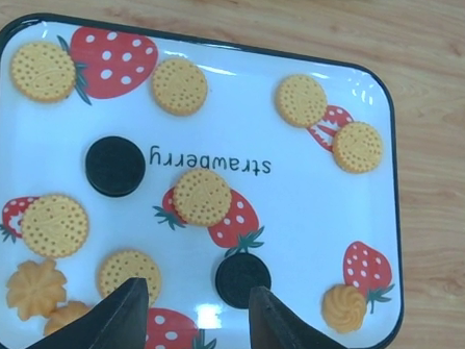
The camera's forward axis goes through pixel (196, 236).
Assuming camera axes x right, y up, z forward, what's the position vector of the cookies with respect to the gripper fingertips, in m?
(0.006, 0.052, 0.217)
